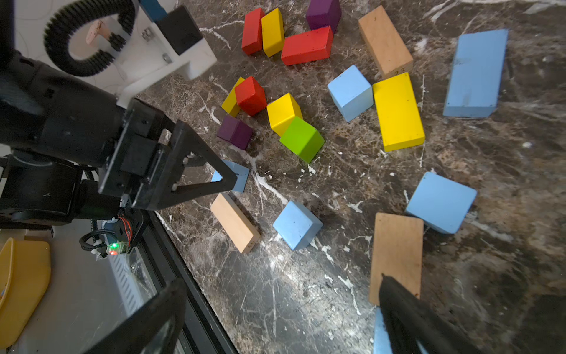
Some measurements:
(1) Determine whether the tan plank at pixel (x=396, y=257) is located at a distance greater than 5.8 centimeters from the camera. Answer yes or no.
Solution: yes
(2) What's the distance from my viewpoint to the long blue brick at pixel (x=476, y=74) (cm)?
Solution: 15.1 centimeters
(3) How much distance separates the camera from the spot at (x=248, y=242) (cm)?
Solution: 21.7 centimeters
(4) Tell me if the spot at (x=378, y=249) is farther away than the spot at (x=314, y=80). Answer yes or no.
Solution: no
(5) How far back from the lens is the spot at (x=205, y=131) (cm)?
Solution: 32.1 centimeters
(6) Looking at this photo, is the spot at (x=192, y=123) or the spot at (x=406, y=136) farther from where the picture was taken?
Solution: the spot at (x=192, y=123)
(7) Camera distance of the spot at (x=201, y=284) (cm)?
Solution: 25.4 centimeters
